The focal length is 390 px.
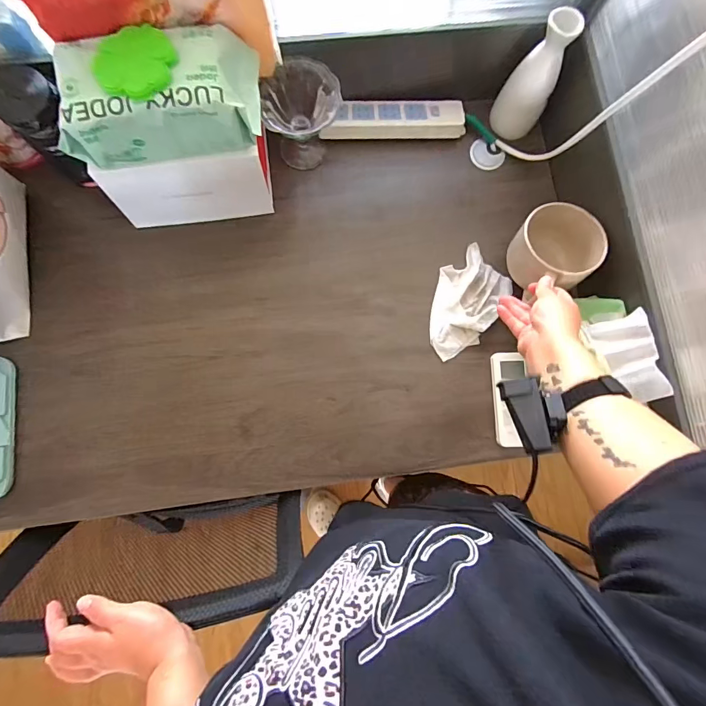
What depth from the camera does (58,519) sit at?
0.532 metres

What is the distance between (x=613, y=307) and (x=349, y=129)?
0.477 meters

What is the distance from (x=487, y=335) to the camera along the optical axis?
611mm

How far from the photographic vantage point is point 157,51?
16.26 inches

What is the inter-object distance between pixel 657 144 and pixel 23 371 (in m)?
0.954

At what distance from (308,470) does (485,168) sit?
1.824 ft

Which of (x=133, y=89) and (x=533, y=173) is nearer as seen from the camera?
(x=133, y=89)

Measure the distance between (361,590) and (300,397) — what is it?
1.177ft

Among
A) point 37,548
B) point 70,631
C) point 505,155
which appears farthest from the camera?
point 505,155

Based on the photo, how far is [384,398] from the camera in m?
0.582

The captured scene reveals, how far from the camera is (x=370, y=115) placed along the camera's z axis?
2.058ft

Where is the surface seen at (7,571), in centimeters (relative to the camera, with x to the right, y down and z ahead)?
(-44.5, 28.1, 50.8)

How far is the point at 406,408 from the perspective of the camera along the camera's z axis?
582 millimetres

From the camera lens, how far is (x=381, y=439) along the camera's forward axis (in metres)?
0.572

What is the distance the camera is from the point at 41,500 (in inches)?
20.96

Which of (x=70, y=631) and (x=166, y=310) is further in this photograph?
(x=166, y=310)

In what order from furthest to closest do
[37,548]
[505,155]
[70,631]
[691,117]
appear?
1. [505,155]
2. [37,548]
3. [691,117]
4. [70,631]

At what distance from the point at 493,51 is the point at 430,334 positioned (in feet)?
1.423

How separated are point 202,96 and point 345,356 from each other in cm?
36.0

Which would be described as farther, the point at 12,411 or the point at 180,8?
the point at 12,411

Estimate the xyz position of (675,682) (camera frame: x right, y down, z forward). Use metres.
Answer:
(0.116, 0.118, 0.141)

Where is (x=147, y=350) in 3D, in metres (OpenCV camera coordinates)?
(-0.307, -0.003, 0.590)

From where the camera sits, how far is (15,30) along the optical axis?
19.00 inches
